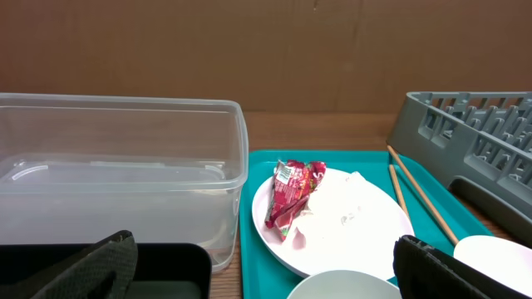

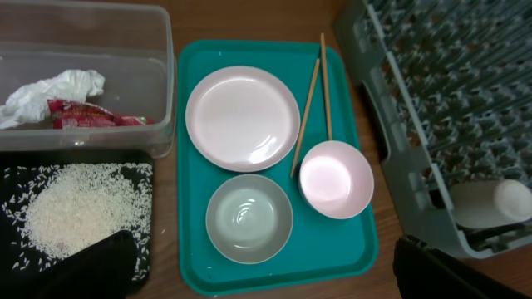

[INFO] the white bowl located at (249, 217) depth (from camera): 412 millimeters.
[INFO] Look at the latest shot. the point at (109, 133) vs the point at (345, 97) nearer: The point at (109, 133).
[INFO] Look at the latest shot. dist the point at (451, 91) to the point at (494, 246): 305 millimeters.
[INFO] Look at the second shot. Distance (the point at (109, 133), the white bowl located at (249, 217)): 223 millimeters.
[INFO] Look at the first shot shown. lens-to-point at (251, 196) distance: 364 millimeters.
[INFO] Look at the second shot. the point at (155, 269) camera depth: 373 millimeters.
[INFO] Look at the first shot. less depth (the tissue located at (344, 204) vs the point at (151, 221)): The point at (151, 221).
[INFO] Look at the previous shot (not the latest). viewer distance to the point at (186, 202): 221 millimeters.
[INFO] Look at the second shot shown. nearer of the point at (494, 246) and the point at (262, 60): The point at (494, 246).
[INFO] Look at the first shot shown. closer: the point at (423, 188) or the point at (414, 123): The point at (423, 188).
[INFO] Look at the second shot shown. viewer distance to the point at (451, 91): 536 millimeters.
